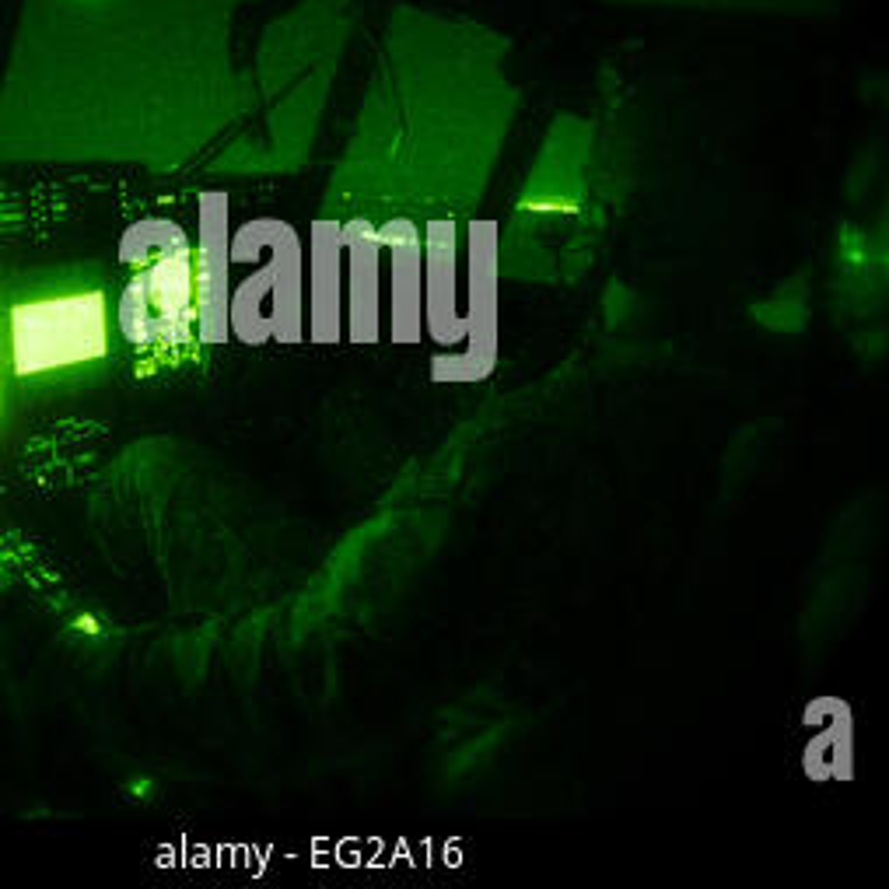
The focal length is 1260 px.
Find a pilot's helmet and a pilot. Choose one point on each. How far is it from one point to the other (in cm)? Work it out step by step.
Pilot's helmet: pixel (715, 159), depth ~ 124.3 cm
Pilot: pixel (474, 537), depth ~ 120.7 cm
Difference across the image ~ 43.9 cm
Depth difference = 124.3 - 120.7 = 3.6 cm
Distance = sqrt(difference across the image**2 + depth difference**2) = sqrt(43.9**2 + 3.6**2) = 44.0 cm
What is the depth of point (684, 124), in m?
1.256
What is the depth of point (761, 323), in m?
1.308
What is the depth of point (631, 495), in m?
1.217
